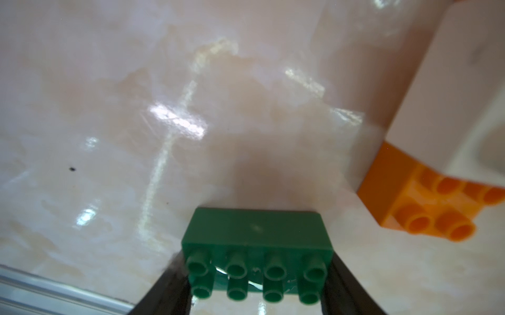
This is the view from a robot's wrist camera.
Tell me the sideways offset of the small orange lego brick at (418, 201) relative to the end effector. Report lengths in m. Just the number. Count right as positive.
+0.056
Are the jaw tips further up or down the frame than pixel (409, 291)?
up
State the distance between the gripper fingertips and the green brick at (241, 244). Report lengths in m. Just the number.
0.029
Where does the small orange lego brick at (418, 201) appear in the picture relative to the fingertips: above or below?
above
